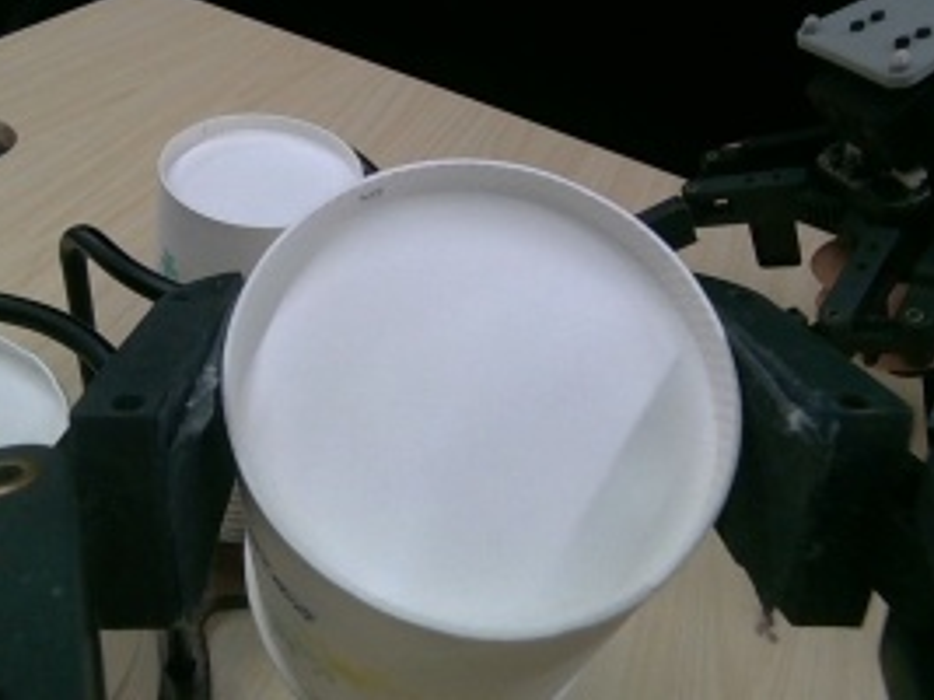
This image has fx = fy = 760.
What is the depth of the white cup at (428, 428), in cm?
7.8
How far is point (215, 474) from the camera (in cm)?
8.0
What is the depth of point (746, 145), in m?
0.32
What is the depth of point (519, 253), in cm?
9.0
